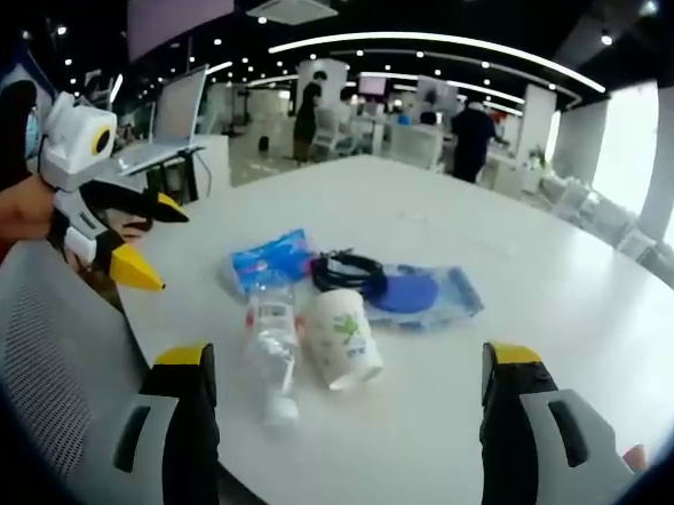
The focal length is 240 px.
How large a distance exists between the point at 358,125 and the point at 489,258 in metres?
3.419

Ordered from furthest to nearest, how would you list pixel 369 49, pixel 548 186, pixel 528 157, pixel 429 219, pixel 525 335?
pixel 369 49
pixel 528 157
pixel 548 186
pixel 429 219
pixel 525 335

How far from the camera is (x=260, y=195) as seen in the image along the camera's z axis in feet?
2.035

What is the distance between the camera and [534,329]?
0.268m

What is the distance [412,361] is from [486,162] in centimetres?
323.3

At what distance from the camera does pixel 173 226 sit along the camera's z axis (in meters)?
0.454

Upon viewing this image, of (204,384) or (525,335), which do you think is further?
(525,335)

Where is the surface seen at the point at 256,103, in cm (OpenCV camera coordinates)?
(-169.8, -307.7, 417.0)

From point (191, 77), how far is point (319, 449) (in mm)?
887

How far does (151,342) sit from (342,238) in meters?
0.368

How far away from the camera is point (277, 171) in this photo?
133.16 inches

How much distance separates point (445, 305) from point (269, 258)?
0.825 feet

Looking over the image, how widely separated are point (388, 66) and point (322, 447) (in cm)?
579.1

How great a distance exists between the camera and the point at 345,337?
0.667 feet

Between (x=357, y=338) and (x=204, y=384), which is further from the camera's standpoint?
(x=357, y=338)

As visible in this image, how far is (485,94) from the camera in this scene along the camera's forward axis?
12.052ft

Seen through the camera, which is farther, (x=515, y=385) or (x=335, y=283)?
(x=335, y=283)

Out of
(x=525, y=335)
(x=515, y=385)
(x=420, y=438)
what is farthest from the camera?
(x=525, y=335)

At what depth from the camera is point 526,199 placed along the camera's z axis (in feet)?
7.452

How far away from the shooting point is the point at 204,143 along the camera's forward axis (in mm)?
1623

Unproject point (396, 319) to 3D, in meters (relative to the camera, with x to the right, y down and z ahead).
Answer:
(0.071, 0.081, 0.280)

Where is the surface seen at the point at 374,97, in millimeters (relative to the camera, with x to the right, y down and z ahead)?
(535, -2247, 2985)

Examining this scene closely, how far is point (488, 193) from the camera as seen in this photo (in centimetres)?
86.1
